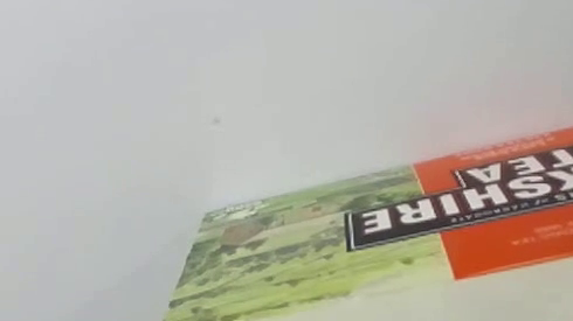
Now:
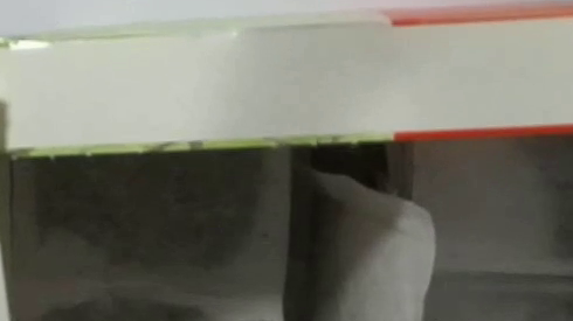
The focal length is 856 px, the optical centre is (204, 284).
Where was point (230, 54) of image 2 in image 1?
[357, 313]
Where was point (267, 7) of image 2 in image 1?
[365, 160]
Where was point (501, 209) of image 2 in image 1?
hidden
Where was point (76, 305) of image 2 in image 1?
out of view
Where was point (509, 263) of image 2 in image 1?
out of view
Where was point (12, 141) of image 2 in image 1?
out of view
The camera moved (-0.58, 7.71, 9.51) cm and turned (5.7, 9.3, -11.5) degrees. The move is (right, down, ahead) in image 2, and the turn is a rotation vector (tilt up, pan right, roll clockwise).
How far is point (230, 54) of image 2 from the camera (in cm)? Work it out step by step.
Match in image 1: (357, 313)
Lens distortion: small
Without the rotation = (357, 313) rotated by (-5.7, -9.3, 11.5) degrees = (201, 413)
Shift in y = 413 − 54 = 359 px
Pixels from centre = 413 − 284 = 129 px
Depth = (focal length × move down − pixels from centre × move ahead) / shift = (856 × 7.71 − 129 × 9.51) / 359 = (6599.76 − 1226.79) / 359 = 5372.97 / 359 = 15.0 cm
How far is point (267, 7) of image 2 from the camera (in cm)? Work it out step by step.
Match in image 1: (365, 160)
Lens distortion: small
Without the rotation = (365, 160) rotated by (-5.7, -9.3, 11.5) degrees = (237, 267)
Shift in y = 267 − 7 = 260 px
Pixels from centre = 267 − 284 = -17 px
Depth = (focal length × move down − pixels from centre × move ahead) / shift = (856 × 7.71 − (-17) × 9.51) / 260 = (6599.76 − (-161.67)) / 260 = 6761.43 / 260 = 26.0 cm
